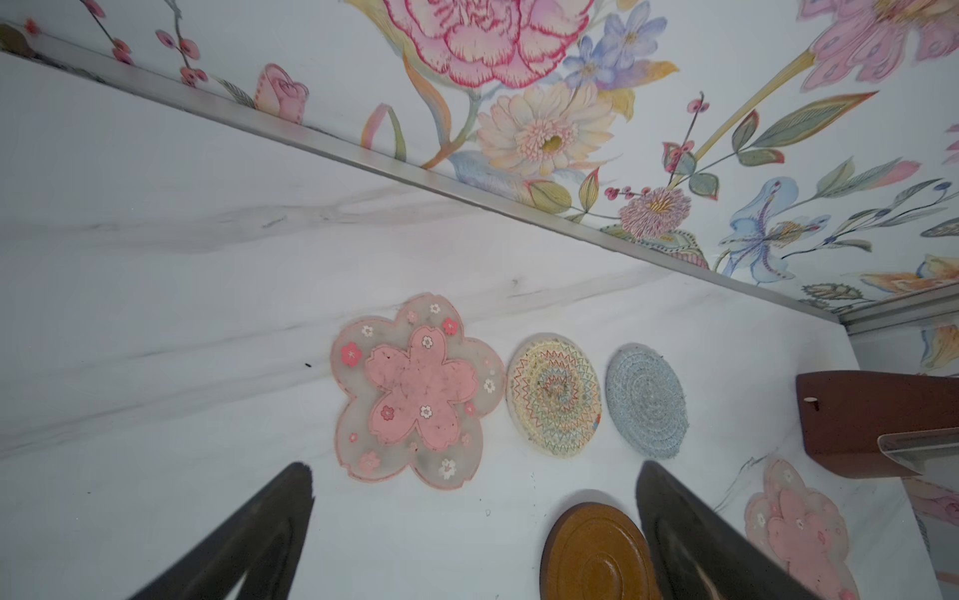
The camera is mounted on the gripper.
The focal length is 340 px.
State the gripper-frame displacement from the fingertips to the brown disc. A rough figure will do. Right: 4 inches / down: 9 inches / forward: 4 inches
Tell me the sideways distance I'd have to cover to line up with the beige woven round. A rough figure will do. Right: 3 inches
Do I correct left or right to get aligned with the pink flower coaster @ (421,378)? Left
Approach-axis distance from fingertips to the pink flower coaster @ (421,378), please. A rough figure will do. Approximately 7 inches
Give the depth of the beige woven round relative to the camera. A rough figure will do. Approximately 13 inches
